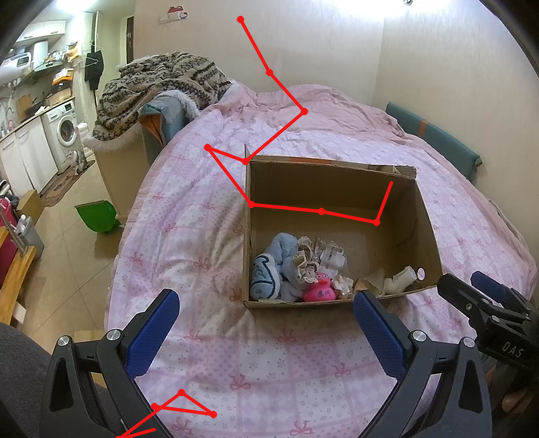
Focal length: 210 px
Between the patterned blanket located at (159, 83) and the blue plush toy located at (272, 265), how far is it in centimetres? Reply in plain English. The distance is about 66.5 centimetres.
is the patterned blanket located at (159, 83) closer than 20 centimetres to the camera no
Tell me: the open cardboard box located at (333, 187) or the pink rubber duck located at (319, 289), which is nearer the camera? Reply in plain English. The pink rubber duck is nearer the lens.
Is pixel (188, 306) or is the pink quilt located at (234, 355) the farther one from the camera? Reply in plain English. The farther one is pixel (188, 306).
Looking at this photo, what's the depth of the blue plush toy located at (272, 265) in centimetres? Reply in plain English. Looks like 26.2 centimetres.
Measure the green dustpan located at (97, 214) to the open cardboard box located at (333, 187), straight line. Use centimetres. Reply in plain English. 110.7 centimetres or so.
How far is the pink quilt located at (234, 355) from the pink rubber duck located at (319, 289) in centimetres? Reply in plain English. About 13.7 centimetres.
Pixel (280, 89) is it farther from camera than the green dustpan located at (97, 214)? yes
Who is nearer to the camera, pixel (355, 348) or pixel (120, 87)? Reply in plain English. Pixel (355, 348).
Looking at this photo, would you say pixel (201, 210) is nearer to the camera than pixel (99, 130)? yes
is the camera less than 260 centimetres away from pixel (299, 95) yes
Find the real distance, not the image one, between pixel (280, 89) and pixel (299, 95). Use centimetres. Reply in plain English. That's roughly 25.6 centimetres.
